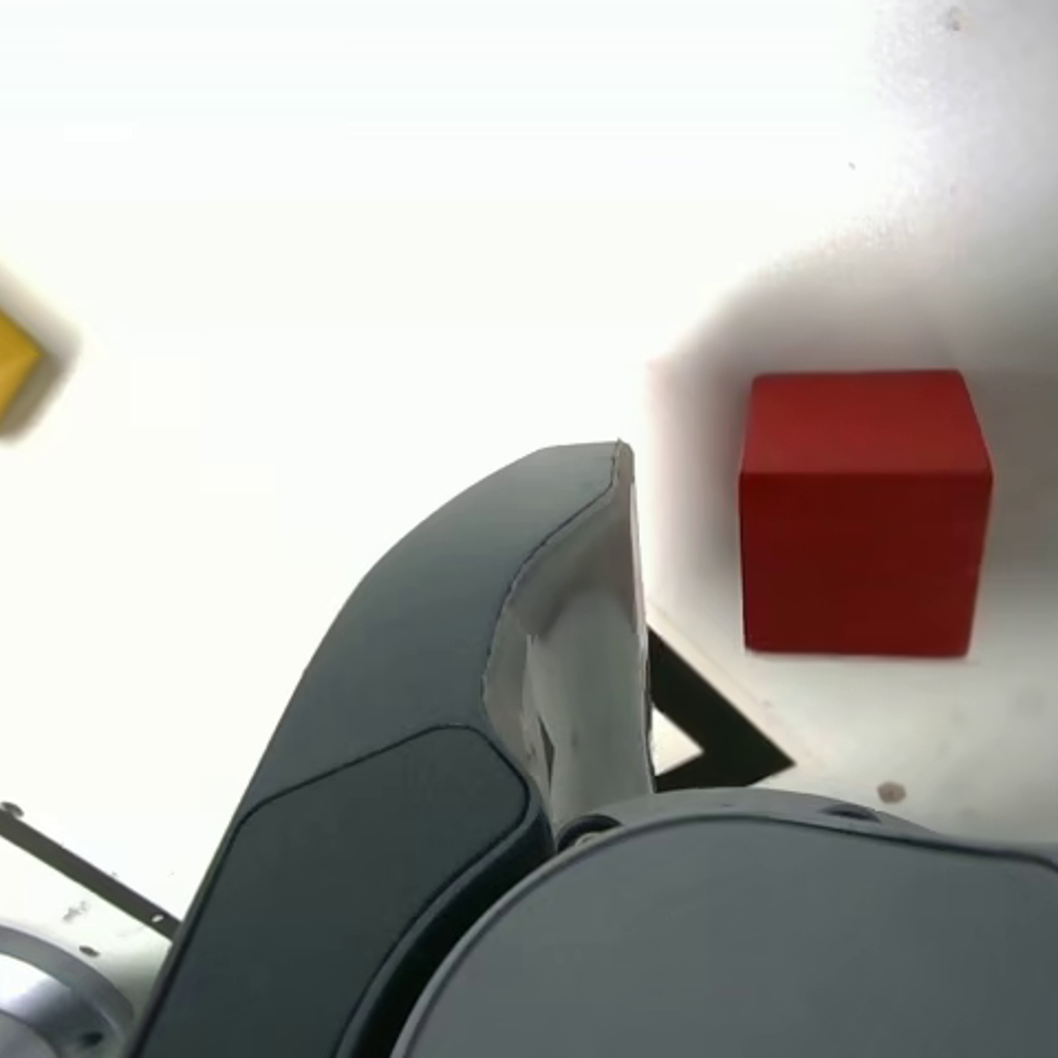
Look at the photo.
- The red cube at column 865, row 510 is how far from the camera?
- 0.142m.
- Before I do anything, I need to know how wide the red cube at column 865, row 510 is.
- 0.040m.
